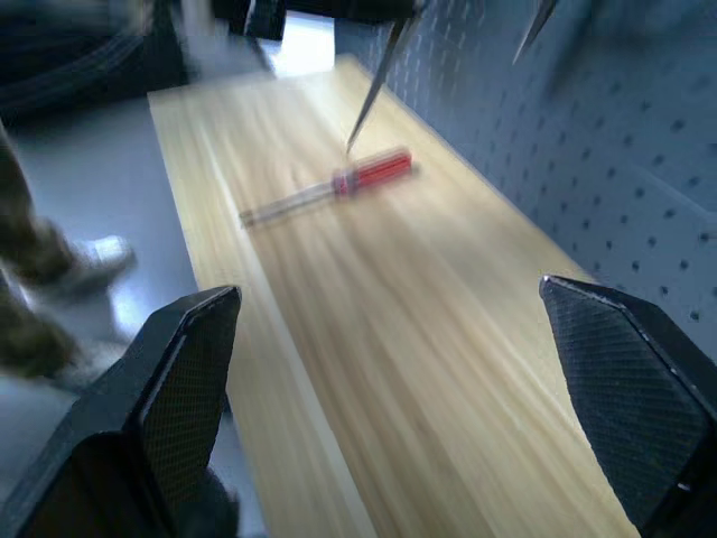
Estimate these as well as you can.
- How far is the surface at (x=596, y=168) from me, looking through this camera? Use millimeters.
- about 320 mm
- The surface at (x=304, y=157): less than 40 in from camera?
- yes
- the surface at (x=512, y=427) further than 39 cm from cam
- no
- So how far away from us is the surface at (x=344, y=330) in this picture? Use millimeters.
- about 321 mm
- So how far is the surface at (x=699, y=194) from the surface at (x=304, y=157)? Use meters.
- about 0.346 m
